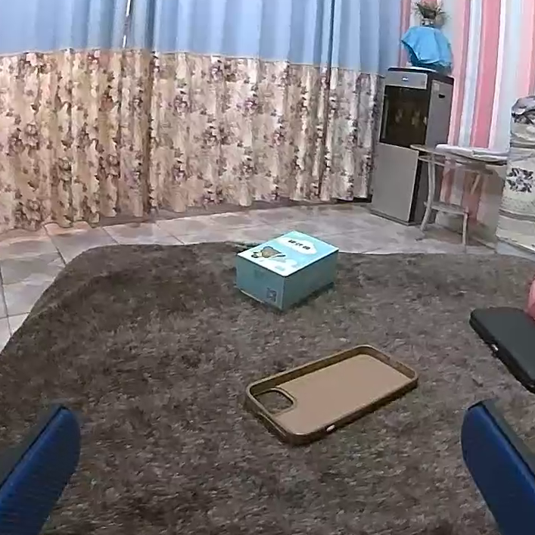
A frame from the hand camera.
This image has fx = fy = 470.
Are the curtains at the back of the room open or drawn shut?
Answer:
Drawn shut
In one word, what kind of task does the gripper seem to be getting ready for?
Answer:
Grasping
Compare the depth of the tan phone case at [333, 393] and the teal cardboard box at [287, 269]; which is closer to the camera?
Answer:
The tan phone case
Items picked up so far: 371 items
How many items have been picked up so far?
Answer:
371 items
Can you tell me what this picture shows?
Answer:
A gripper's two blue fingers frame a dark shaggy rug holding a tan phone case, a light blue box and a flat black object, with floral curtains and a water dispenser behind.
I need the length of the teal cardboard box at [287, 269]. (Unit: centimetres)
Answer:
~13cm
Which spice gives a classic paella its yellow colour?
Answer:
Saffron
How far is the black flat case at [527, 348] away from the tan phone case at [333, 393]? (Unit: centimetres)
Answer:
~23cm
